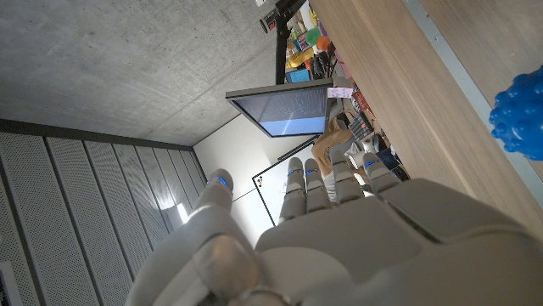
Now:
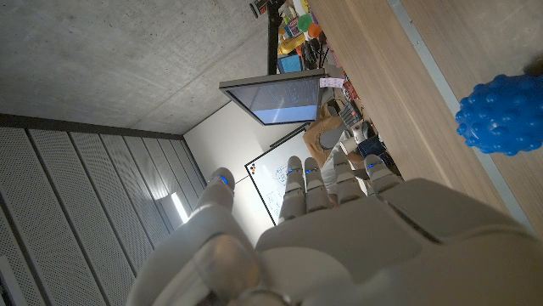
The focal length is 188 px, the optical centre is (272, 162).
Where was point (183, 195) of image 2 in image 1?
[190, 206]
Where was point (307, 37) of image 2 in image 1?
[316, 51]
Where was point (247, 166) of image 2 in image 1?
[254, 178]
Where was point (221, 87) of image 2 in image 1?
[227, 96]
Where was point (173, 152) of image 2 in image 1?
[182, 163]
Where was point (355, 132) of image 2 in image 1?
[365, 145]
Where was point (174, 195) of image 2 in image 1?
[180, 205]
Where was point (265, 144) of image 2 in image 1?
[273, 156]
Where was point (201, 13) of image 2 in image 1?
[213, 29]
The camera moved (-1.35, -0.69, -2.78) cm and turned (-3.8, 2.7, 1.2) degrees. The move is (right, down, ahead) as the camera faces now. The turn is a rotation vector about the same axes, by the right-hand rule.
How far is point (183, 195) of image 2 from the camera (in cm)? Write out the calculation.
Match in image 1: (190, 206)
Lens distortion: small
Corrected for the turn = (190, 206) rotated by (3.8, -2.7, -1.2) degrees = (181, 196)
Disparity in x = 181 - 183 = -2 px, too small to triangulate
Estimated depth: about 202.7 cm
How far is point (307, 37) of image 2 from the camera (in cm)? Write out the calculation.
Match in image 1: (316, 51)
Lens distortion: small, but non-square pixels can throw off triangulation
Estimated depth: about 114.2 cm
